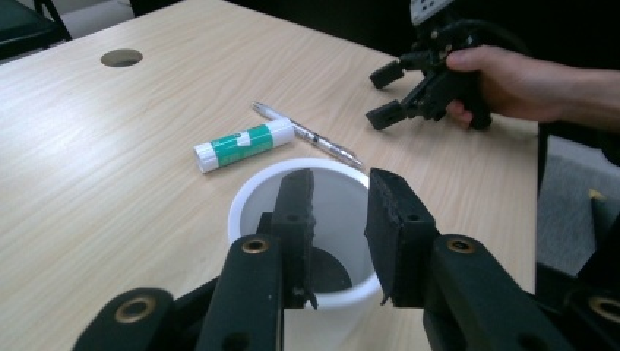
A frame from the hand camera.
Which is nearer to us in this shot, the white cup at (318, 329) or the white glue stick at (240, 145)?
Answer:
the white cup
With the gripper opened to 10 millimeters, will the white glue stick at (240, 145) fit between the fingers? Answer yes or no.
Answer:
no
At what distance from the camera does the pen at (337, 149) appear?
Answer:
324 millimeters
